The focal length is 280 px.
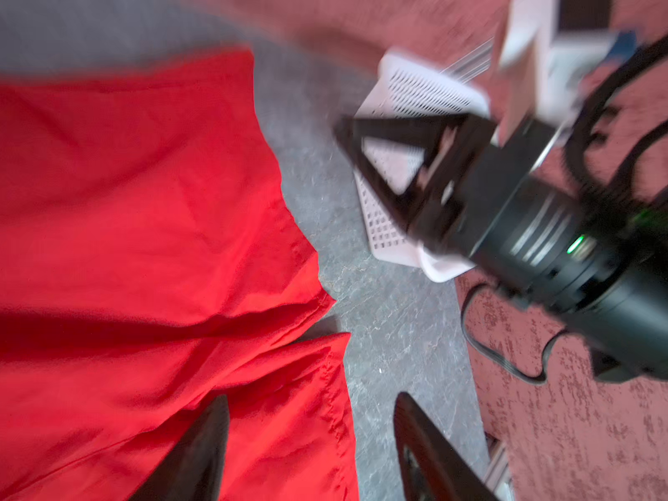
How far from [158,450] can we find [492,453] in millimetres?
668

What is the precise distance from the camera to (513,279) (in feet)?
0.511

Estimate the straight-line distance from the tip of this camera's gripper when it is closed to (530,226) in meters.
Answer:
0.129

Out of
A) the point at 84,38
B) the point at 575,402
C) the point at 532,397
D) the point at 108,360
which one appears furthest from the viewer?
the point at 532,397

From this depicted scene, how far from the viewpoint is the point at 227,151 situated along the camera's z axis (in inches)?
11.04

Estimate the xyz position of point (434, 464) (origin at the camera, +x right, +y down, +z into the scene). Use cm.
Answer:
(2.3, 4.6, 6.8)

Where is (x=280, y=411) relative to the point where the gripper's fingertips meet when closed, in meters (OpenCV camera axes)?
(-0.043, 0.093, 0.171)

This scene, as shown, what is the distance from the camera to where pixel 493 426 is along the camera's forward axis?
0.647 metres

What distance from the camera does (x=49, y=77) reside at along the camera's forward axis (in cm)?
19.5

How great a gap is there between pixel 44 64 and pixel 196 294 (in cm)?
20.1

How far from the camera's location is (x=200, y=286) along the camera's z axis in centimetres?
24.8

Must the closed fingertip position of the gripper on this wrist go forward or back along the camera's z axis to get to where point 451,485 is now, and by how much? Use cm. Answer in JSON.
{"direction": "back", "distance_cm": 3.2}

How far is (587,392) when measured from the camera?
530mm

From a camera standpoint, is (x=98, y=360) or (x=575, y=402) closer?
(x=98, y=360)

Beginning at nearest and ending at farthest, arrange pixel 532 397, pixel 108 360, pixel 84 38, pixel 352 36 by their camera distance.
pixel 108 360 → pixel 84 38 → pixel 352 36 → pixel 532 397

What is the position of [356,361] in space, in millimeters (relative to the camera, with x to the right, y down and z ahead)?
(29, 138, 379)

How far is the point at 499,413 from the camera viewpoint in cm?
63.5

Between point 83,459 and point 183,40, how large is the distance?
0.342 meters

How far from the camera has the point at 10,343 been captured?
0.518ft

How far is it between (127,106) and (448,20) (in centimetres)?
47.4

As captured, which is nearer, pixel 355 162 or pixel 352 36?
pixel 355 162

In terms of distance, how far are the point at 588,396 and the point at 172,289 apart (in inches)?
26.96

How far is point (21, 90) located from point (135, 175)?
85mm

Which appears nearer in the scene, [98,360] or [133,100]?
[98,360]

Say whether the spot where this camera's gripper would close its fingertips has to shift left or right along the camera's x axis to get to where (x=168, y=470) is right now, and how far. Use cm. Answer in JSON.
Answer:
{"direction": "left", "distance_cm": 2.9}

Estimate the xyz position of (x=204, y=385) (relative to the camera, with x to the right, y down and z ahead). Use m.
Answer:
(-0.104, 0.101, 0.218)

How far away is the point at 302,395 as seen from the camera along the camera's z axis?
0.958 ft
